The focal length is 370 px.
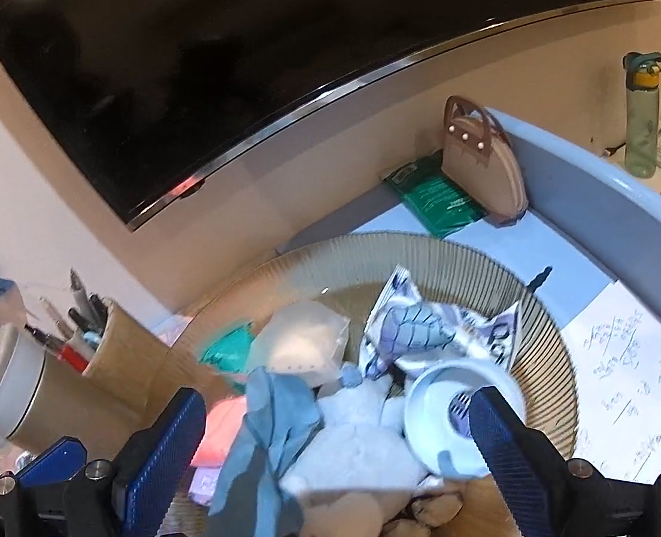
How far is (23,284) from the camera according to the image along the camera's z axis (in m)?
0.36

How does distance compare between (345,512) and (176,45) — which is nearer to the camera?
(345,512)

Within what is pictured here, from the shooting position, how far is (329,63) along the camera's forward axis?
25.3cm

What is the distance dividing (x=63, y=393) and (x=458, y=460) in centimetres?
23.9

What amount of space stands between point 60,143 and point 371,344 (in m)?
0.28

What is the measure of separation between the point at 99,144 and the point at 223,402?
8.34 inches

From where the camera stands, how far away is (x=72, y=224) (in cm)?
34.8

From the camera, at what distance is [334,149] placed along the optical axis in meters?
0.41

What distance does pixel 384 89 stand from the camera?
385mm

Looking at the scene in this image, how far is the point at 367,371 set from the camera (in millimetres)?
244

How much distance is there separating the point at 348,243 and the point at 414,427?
6.05 inches

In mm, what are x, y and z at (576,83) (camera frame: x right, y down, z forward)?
(392, -305, 441)

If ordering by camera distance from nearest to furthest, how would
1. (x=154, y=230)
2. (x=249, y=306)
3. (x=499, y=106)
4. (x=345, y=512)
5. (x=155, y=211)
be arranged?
1. (x=345, y=512)
2. (x=155, y=211)
3. (x=249, y=306)
4. (x=154, y=230)
5. (x=499, y=106)

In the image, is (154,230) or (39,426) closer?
(39,426)

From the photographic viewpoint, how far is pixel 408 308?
0.775ft

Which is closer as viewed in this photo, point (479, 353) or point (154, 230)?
point (479, 353)

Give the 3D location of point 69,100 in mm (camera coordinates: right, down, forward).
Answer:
(-191, -127, 201)

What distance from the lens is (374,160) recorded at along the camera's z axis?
0.43 metres

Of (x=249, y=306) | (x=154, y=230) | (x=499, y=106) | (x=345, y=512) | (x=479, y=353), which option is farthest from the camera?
(x=499, y=106)

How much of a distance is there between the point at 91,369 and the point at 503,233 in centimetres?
36.9

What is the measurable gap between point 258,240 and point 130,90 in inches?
10.11

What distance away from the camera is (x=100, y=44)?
188 mm

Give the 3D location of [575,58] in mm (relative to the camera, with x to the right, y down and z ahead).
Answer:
(377, -335, 413)
